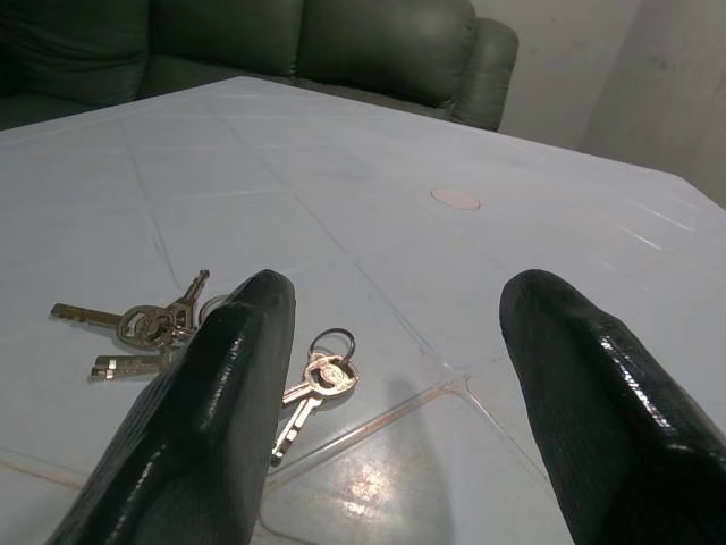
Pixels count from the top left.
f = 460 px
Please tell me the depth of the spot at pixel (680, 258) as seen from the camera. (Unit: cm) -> ~43.8 centimeters
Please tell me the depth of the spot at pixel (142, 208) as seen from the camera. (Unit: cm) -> ~30.0 centimeters
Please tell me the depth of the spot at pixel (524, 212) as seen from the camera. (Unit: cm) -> ~45.5 centimeters
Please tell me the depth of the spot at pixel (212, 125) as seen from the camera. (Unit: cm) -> ~49.4 centimeters
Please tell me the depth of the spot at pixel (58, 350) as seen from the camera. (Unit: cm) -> ~18.4 centimeters
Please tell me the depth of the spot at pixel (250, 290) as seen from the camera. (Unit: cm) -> ~8.9 centimeters
